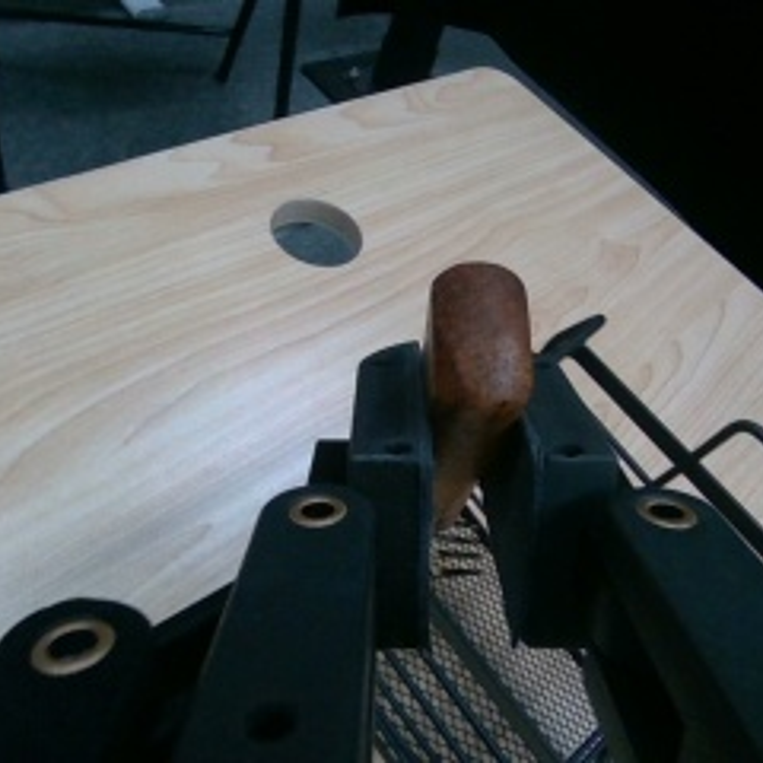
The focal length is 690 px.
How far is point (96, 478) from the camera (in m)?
0.260
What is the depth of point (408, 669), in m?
0.252
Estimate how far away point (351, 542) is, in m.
0.068
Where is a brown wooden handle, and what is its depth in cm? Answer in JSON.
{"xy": [478, 348], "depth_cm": 8.4}
